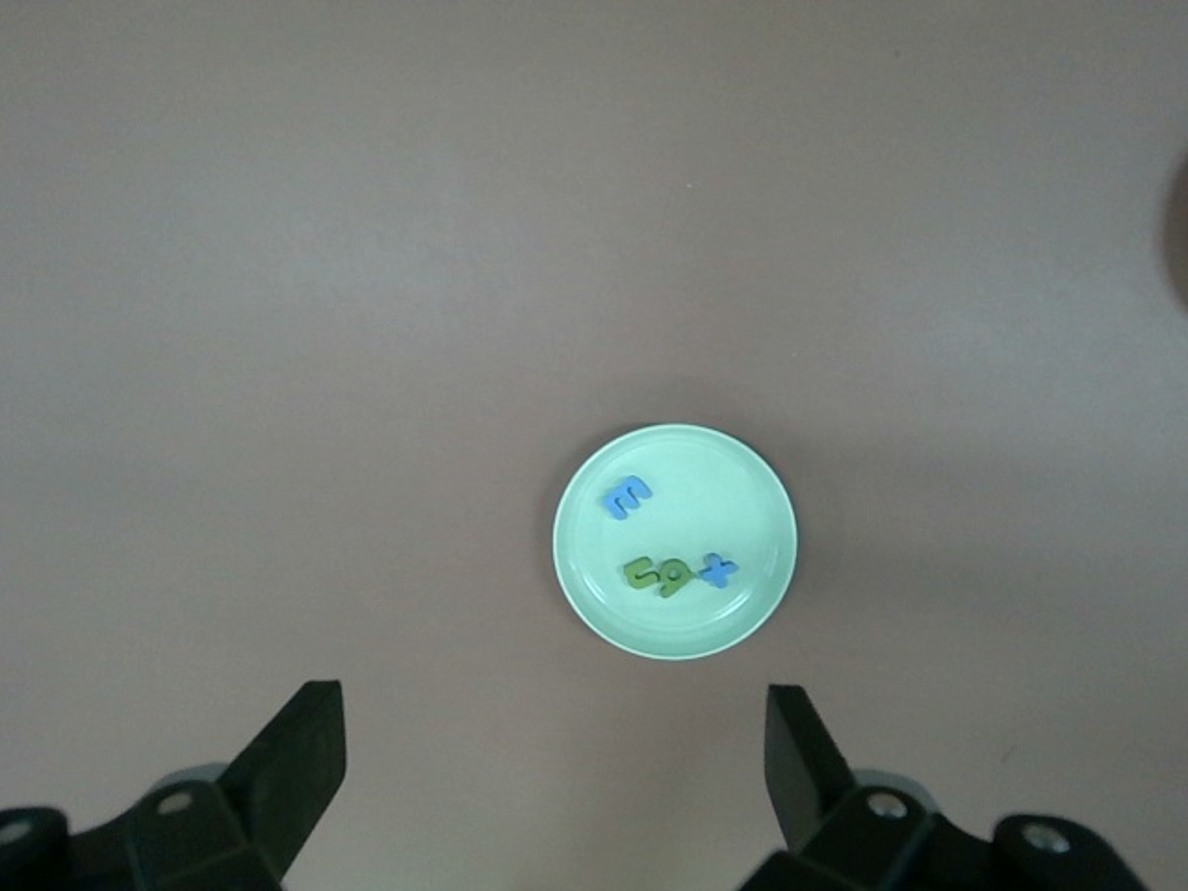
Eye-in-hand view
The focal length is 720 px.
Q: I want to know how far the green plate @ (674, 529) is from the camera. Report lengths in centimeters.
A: 61.2
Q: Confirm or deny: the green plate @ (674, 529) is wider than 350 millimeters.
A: no
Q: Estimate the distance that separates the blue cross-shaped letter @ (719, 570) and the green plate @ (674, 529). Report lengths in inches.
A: 2.0
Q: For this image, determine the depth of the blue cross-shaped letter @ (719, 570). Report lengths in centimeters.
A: 61.0
